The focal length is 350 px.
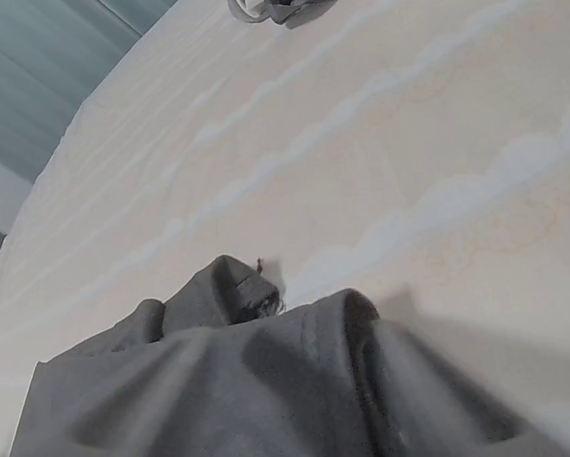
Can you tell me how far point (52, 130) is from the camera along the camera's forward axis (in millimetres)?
1894

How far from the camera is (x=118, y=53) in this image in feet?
4.92

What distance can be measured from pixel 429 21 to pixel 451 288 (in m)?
0.14

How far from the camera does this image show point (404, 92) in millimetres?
147

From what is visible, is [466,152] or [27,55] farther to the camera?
[27,55]

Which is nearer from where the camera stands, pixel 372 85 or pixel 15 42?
pixel 372 85

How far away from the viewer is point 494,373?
8.6 centimetres

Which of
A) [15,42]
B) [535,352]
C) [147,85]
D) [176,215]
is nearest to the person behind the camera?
[535,352]

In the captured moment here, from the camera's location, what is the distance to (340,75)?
18.6 centimetres

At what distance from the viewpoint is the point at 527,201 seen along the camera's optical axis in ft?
0.31

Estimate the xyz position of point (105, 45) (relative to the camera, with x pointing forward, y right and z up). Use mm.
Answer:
(1454, -907, 872)

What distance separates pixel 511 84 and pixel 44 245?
0.63 meters

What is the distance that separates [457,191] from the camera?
0.11m

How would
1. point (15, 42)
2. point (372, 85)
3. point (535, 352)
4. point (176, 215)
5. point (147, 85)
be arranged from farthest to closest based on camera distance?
1. point (15, 42)
2. point (147, 85)
3. point (176, 215)
4. point (372, 85)
5. point (535, 352)

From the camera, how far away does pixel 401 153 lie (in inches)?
5.37

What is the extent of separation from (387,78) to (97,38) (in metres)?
1.80

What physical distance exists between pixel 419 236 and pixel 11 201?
9.450 feet

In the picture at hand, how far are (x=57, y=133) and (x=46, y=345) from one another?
2125mm

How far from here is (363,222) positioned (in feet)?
0.45

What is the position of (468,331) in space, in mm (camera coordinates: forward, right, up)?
(95, 52, -31)

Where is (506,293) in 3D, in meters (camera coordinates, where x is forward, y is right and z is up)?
(0.092, 0.063, -0.021)

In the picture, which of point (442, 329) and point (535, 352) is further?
point (442, 329)

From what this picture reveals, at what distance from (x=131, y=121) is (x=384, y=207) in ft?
1.55
